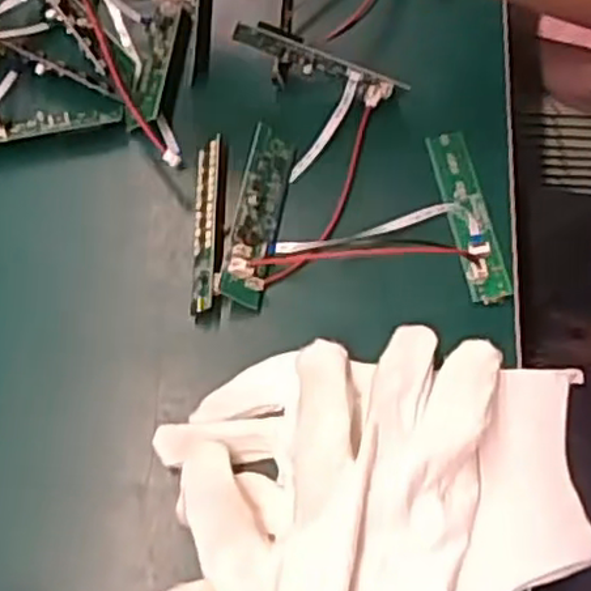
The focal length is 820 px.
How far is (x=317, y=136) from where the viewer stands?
386mm

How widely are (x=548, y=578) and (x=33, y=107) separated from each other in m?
0.310

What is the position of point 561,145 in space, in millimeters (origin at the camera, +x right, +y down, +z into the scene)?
(322, -181, 1002)

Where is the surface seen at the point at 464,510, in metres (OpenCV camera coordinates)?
(0.065, 0.082, 0.318)

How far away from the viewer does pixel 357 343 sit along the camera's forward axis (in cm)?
35.8

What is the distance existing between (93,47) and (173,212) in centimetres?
8.8

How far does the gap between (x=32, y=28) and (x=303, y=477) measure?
0.250 meters

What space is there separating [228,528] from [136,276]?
12.6 centimetres

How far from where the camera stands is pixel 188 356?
356mm

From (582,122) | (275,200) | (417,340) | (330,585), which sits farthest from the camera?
(582,122)

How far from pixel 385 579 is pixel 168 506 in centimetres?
9.0

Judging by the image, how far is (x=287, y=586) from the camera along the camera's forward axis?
30.5 centimetres

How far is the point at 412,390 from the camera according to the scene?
12.70 inches

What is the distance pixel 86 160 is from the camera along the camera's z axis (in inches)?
15.39

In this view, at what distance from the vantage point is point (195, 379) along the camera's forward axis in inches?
13.80

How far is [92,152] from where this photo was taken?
39.1 centimetres

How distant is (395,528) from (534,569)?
0.054m

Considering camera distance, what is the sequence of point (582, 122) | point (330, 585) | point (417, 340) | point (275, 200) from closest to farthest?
1. point (330, 585)
2. point (417, 340)
3. point (275, 200)
4. point (582, 122)

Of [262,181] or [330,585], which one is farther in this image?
[262,181]

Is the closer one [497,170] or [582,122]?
[497,170]

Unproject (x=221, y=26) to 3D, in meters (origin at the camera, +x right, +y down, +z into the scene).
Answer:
(-0.038, -0.137, 0.417)

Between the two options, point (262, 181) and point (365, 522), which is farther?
point (262, 181)

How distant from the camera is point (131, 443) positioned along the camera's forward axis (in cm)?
34.4
